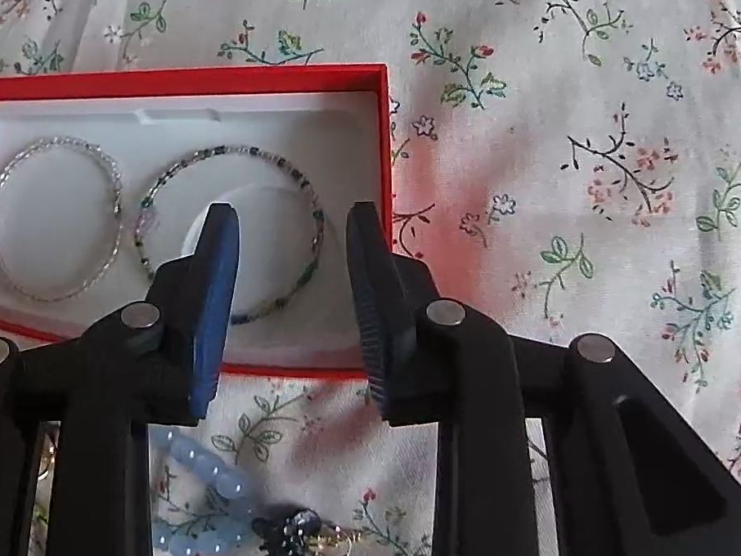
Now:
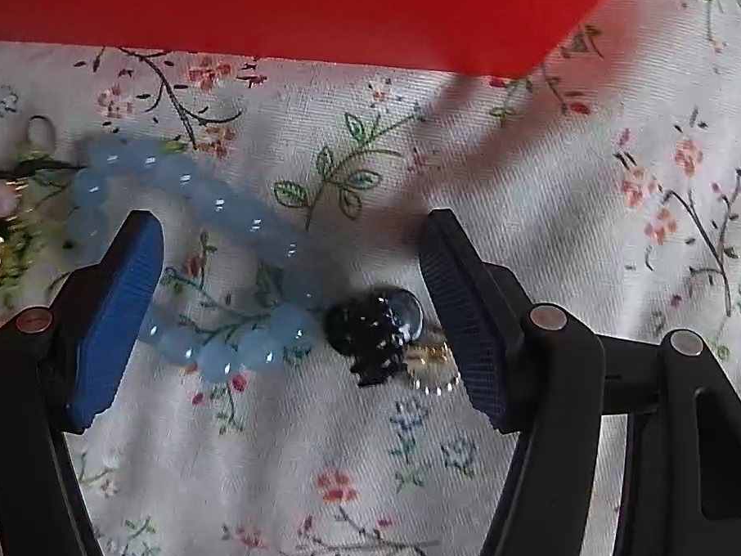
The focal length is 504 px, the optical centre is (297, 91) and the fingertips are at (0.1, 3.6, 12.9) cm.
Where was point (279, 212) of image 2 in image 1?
[216, 453]
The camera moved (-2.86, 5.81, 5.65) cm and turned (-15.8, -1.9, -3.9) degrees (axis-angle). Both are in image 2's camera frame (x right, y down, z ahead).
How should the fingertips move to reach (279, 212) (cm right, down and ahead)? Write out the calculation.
Same point in image 1: (216, 453)
Lens distortion: too large to triangulate
Depth by eye ≈ 12.9 cm
Right of the camera = (x − centre x) × depth ÷ focal length = (279 − 297) × 12.9 ÷ 504 = -0.5 cm
Down from the camera = (y − centre y) × depth ÷ focal length = (212 − 91) × 12.9 ÷ 504 = 3.1 cm
Offset = (right, down, depth) − fingertips = (-0.5, 3.1, 12.9) − (0.1, 3.6, 12.9) = (-0.6, -0.5, 0.0) cm
Between the fingers? yes
